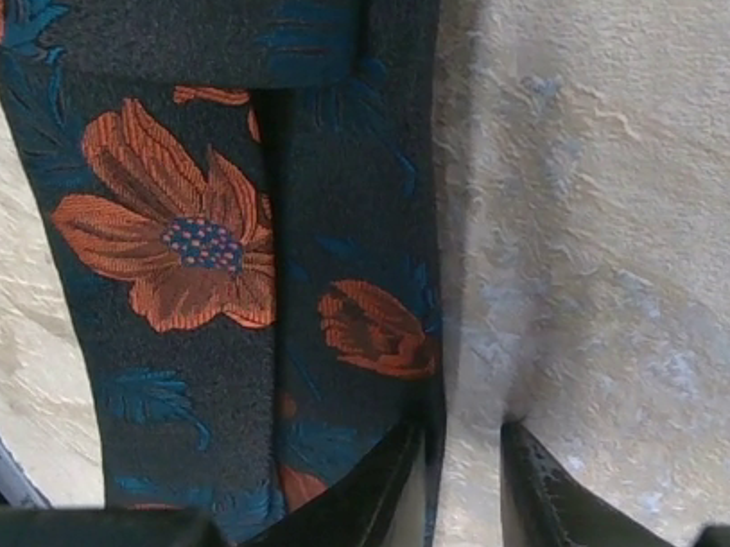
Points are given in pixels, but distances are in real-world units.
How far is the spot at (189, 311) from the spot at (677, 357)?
About 7.8 centimetres apart.
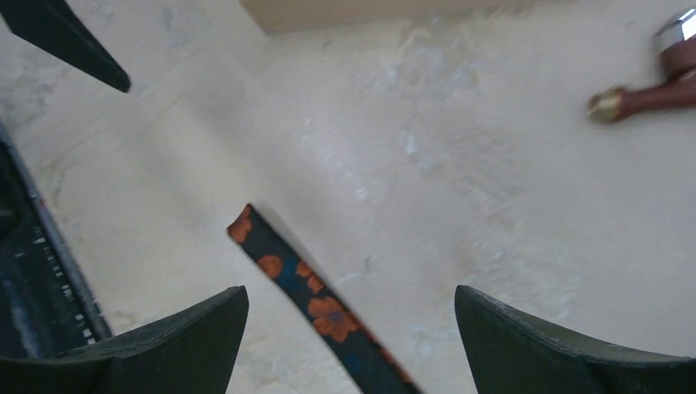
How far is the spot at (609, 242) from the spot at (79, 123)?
About 57.8 centimetres apart.
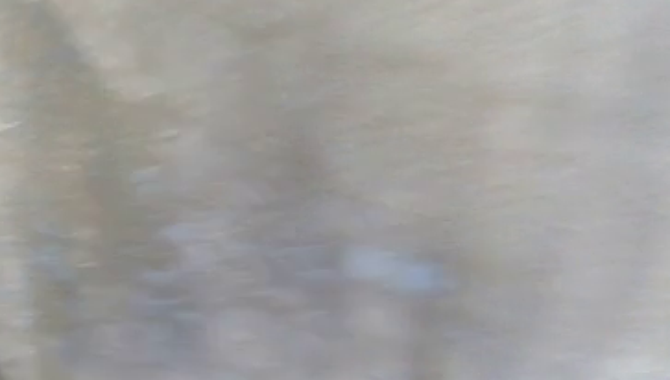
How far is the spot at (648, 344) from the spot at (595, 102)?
About 5.0 centimetres apart.
